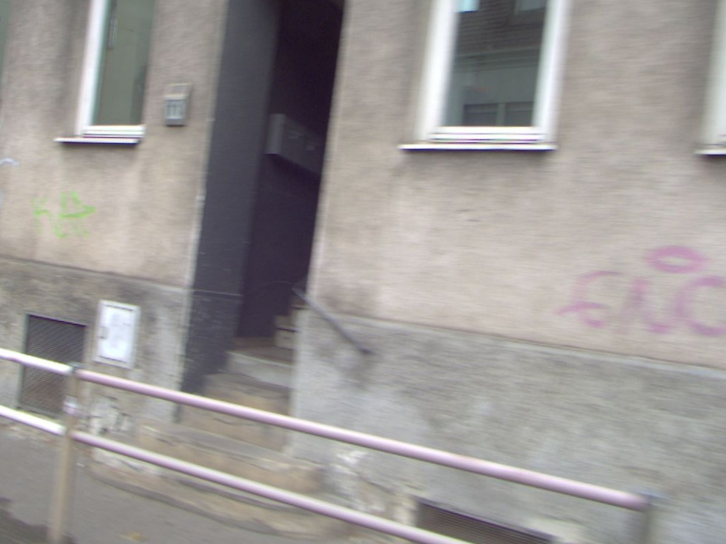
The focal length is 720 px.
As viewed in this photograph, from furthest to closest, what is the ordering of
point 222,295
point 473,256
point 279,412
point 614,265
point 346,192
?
point 222,295 > point 279,412 > point 346,192 > point 473,256 > point 614,265

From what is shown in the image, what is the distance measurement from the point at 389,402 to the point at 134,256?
223 cm

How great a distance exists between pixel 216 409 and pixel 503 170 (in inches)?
97.5

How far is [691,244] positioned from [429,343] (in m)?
1.40

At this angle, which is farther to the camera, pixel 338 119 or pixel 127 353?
pixel 127 353

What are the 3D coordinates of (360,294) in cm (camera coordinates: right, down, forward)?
(-2, 13, 447)

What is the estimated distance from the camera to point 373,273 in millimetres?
4450

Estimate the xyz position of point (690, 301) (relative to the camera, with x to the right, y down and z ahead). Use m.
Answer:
(1.59, 0.15, 3.79)

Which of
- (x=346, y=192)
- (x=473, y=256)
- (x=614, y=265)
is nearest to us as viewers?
(x=614, y=265)

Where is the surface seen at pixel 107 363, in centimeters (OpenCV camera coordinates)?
(-190, 65, 518)

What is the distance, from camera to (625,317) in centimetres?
391

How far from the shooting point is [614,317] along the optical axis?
3928 mm

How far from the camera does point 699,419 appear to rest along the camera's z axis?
3695 millimetres

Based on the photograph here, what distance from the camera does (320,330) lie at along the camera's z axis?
4.54 meters

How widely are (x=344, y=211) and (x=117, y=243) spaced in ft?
6.25

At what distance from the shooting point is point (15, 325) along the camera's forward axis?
18.3 feet

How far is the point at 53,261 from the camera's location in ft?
18.2

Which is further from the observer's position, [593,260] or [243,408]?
[243,408]

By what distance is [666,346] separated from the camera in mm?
3816

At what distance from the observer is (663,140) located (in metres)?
3.89

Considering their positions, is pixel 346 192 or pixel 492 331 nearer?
pixel 492 331

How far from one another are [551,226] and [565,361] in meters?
0.70

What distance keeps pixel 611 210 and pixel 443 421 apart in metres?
1.42
